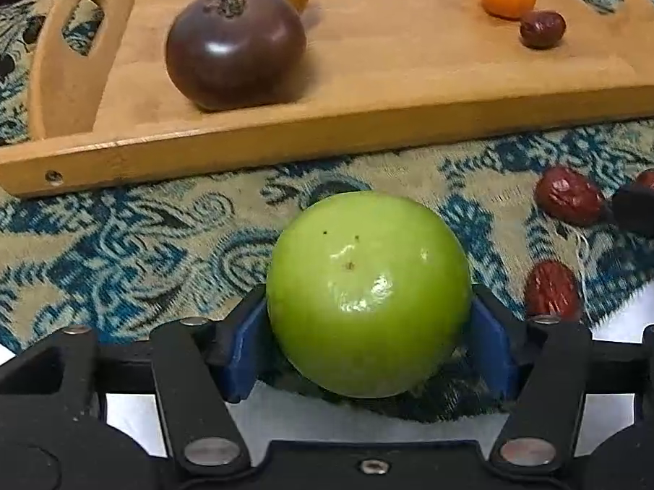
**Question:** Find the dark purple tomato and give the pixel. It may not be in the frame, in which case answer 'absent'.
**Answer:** (x=235, y=48)

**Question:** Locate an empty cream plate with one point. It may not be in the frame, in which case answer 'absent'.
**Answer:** absent

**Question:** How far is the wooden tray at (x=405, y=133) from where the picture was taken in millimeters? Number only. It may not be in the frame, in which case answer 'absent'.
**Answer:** 231

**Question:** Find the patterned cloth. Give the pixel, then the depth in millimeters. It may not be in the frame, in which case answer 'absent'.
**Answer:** (x=87, y=230), 195 mm

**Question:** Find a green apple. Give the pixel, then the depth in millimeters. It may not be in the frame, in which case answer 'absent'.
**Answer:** (x=369, y=292), 120 mm

